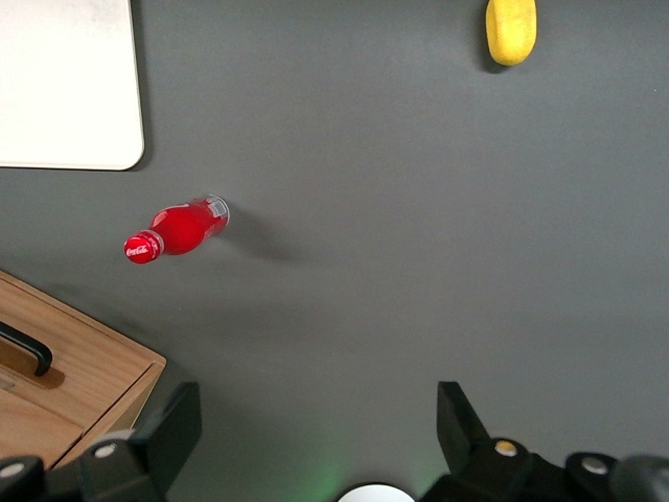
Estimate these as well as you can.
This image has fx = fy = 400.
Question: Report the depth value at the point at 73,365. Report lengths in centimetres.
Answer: 48.4 cm.

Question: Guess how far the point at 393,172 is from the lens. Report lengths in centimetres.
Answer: 51.0 cm.

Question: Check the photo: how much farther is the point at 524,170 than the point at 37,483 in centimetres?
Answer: 41.1 cm.

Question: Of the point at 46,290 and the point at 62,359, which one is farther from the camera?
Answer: The point at 46,290.

